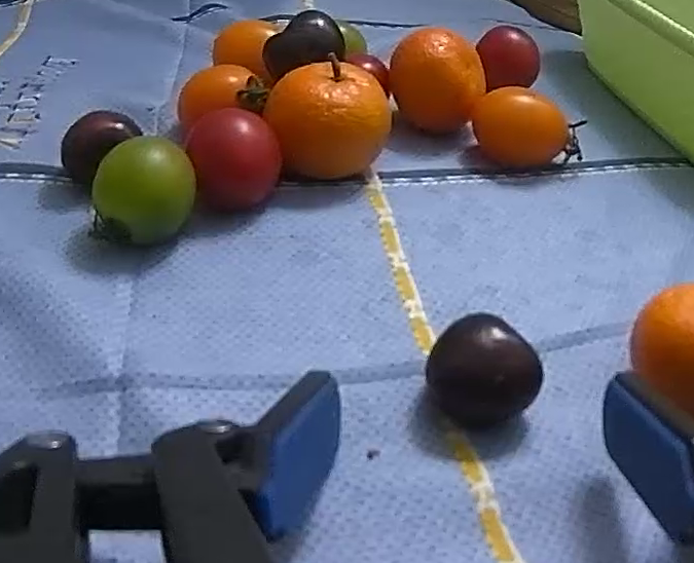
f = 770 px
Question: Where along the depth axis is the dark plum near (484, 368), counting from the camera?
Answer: It's 16.0 cm away.

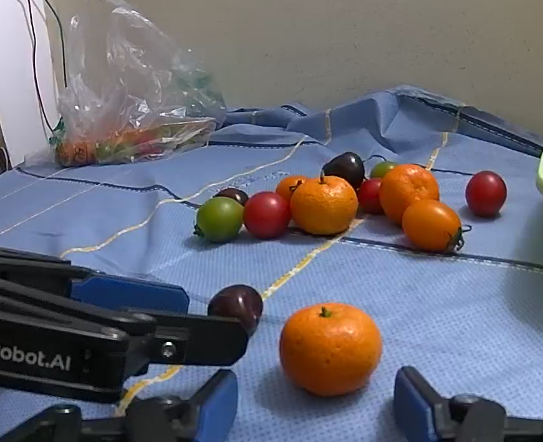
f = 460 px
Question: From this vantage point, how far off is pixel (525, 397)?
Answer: Around 14.0 cm.

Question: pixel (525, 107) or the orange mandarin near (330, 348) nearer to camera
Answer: The orange mandarin near (330, 348) sits closer.

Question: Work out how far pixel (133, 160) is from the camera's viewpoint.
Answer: The camera is 55.8 cm from pixel (133, 160).

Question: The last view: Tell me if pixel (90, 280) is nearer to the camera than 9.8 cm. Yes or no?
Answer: No

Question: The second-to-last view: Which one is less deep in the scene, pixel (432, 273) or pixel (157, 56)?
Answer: Pixel (432, 273).

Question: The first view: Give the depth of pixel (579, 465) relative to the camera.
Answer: Maybe 16.2 cm.

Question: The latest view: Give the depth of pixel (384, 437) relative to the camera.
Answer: 14.0 cm.

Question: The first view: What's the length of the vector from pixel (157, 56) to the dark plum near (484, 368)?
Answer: Close to 21.9 cm.

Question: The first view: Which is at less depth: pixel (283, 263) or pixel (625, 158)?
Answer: Pixel (283, 263) sits closer.

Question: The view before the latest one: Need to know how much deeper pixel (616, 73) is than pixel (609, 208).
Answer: Roughly 7.3 cm.

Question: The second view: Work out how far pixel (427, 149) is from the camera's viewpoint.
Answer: The depth is 42.1 cm.

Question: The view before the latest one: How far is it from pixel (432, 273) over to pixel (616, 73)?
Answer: roughly 17.3 cm

